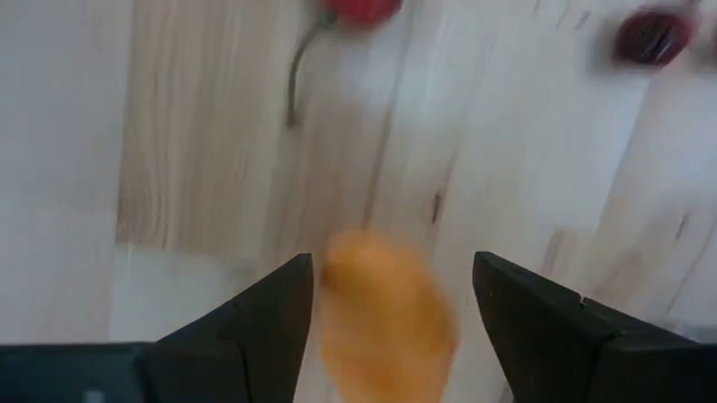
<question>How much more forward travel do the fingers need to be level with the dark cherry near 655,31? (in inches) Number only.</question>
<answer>1.3</answer>
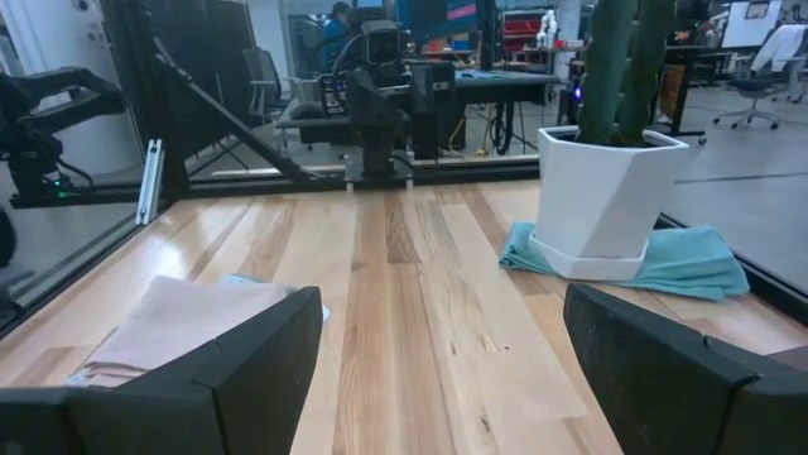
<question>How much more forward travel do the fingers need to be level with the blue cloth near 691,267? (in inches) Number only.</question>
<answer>10.6</answer>
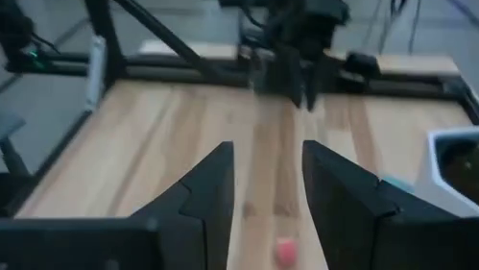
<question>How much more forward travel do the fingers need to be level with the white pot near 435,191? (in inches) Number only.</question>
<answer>6.5</answer>
